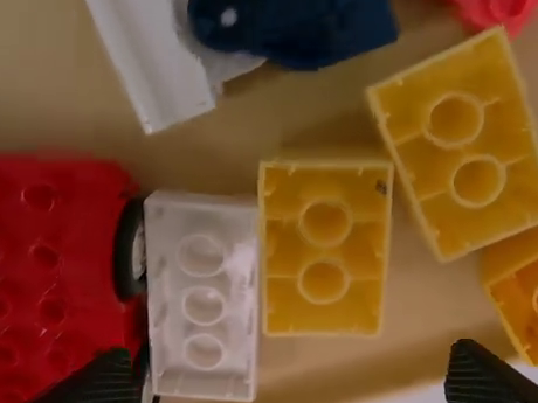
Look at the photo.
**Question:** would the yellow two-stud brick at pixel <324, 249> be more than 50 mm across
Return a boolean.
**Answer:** false

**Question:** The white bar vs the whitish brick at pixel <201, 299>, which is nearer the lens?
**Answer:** the white bar

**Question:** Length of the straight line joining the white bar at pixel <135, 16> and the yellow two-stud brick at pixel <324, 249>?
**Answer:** 69 mm

